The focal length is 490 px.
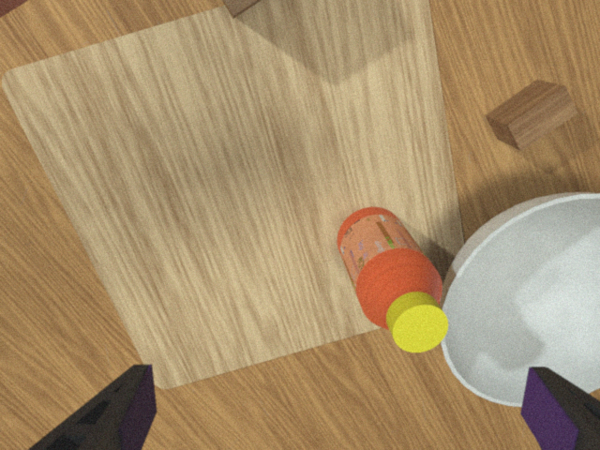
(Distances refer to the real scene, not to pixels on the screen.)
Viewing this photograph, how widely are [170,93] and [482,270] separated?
0.261 m

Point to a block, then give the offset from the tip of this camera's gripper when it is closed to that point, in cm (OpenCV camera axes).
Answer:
(532, 113), offset (13.4, -10.9, 18.5)

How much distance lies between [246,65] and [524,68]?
0.602ft

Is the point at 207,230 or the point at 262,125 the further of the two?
the point at 207,230

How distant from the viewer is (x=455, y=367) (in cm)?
34.2

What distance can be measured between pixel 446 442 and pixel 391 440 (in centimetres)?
5.4

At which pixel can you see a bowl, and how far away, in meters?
[527,298], 0.394 meters

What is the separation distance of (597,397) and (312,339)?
0.279 m

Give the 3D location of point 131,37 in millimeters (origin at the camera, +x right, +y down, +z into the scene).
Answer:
(-100, -112, 294)

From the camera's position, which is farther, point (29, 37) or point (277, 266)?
point (277, 266)

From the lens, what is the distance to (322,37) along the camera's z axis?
1.000 ft

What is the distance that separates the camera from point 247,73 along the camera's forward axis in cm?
30.9

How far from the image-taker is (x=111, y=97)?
30.6cm

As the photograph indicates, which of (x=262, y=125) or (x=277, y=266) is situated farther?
(x=277, y=266)

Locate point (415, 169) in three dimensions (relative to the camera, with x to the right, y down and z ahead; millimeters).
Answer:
(81, -39, 345)

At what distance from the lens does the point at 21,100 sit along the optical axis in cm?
30.2

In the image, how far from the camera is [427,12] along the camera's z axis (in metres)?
0.305

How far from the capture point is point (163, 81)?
1.002 feet

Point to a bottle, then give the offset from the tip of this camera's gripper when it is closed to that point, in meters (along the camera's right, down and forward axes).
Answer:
[393, 278], offset (0.042, -0.010, 0.153)

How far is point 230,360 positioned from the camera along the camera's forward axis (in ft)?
1.292
